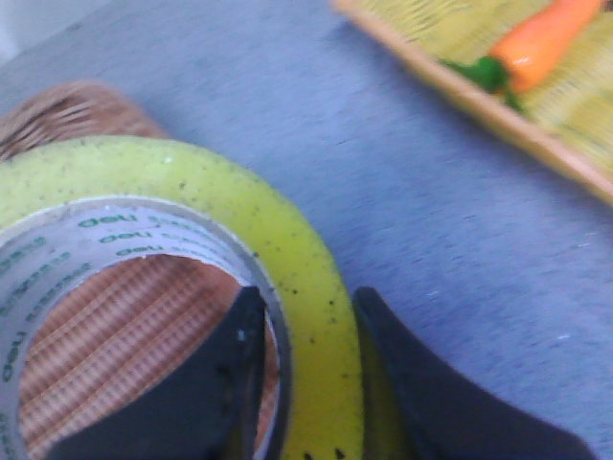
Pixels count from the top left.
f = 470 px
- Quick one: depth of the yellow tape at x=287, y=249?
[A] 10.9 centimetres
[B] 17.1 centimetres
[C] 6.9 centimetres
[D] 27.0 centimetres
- A
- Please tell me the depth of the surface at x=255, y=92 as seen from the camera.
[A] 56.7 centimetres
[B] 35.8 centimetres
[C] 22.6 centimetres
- B
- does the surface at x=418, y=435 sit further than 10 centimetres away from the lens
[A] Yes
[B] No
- B
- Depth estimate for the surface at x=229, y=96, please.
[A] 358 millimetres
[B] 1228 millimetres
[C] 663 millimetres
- A
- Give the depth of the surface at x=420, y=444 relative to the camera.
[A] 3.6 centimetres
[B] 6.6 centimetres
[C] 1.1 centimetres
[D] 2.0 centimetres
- B
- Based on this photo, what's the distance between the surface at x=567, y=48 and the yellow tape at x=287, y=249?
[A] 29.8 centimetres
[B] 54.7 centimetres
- A
